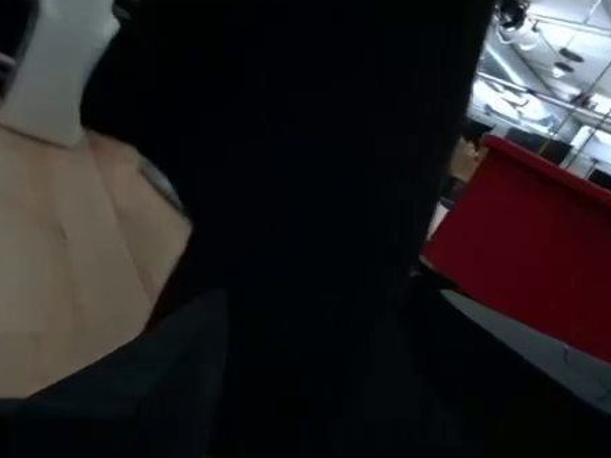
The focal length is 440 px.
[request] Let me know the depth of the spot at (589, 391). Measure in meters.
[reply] 0.062 meters
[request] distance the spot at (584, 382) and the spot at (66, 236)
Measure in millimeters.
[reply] 321 millimeters
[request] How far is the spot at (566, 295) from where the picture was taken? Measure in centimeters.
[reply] 55.0 centimeters
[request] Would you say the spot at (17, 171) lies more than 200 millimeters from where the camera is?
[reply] yes
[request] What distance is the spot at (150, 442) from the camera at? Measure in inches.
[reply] 2.4 inches
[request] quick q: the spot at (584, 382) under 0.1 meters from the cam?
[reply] yes
